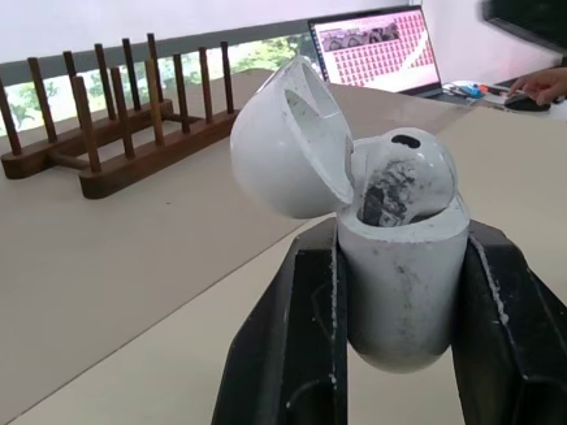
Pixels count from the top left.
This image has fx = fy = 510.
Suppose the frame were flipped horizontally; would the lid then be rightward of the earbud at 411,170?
yes

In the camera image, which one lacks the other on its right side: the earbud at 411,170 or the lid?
the earbud

